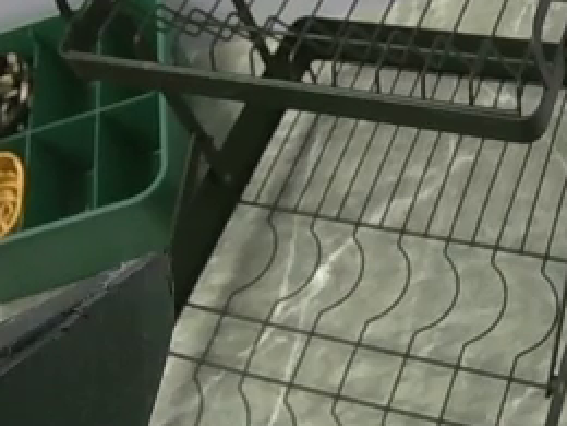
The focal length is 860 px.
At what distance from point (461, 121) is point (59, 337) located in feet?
0.945

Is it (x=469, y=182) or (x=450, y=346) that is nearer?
(x=450, y=346)

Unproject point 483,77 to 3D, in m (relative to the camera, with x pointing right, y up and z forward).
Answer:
(0.163, 0.111, 0.684)

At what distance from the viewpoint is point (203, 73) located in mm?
438

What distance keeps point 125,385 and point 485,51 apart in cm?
57.8

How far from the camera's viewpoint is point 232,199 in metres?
0.673

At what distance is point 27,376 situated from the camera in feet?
0.354

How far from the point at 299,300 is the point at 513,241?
160 mm

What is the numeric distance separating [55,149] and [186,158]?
0.439 ft

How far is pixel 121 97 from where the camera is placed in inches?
30.09

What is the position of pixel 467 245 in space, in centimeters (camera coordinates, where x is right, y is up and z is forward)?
(13.2, -2.4, 60.7)

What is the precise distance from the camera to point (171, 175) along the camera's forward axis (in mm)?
647

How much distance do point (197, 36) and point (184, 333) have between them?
292 millimetres

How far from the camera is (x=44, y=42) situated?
80.0cm

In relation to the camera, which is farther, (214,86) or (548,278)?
(548,278)

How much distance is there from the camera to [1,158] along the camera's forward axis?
28.27 inches

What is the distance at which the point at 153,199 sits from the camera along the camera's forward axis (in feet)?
2.114

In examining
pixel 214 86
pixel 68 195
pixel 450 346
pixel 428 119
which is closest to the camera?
pixel 428 119

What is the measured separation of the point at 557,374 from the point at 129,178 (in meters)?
0.382

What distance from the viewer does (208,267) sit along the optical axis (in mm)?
674

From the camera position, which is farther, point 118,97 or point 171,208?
point 118,97

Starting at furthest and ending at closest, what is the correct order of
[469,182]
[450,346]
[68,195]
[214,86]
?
[68,195] > [469,182] > [450,346] > [214,86]

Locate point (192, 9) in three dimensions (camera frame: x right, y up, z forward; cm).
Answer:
(-8.0, 18.4, 79.6)
